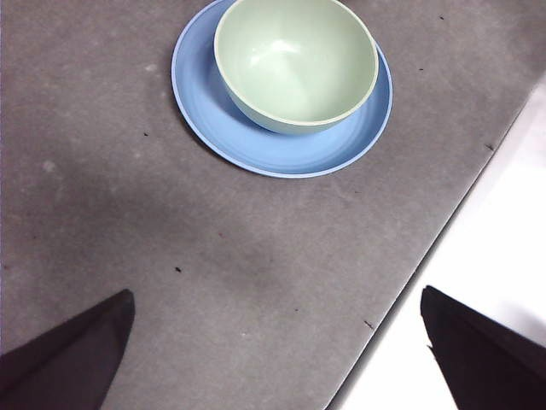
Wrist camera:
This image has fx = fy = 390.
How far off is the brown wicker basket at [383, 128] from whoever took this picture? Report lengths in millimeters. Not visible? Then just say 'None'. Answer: None
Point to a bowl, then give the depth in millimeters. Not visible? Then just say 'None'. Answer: [294, 60], 378 mm
